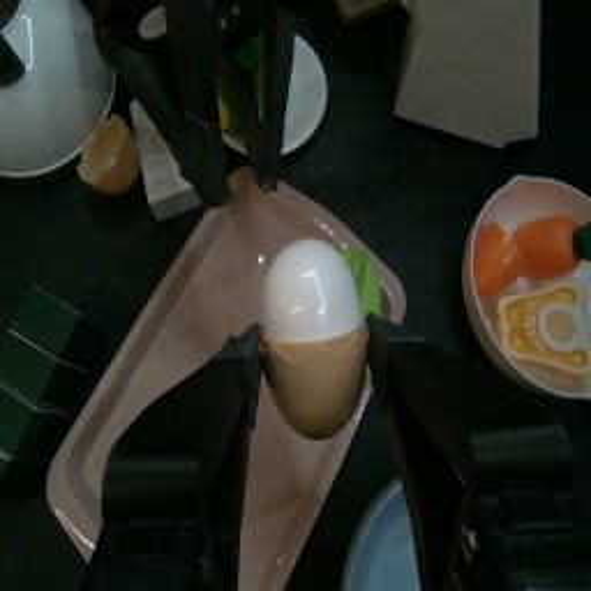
the surface at [280, 555]/the pink board near [195, 333] closer to camera = The surface at [280, 555].
the surface at [3, 354] depth value = 0.206 m.
the surface at [557, 174] camera depth = 0.281 m.
estimated depth of the surface at [488, 33] = 0.216 m.
the surface at [345, 183] depth value = 0.273 m.
the surface at [65, 506] range from camera = 0.208 m.
estimated depth of the surface at [49, 79] = 0.237 m.
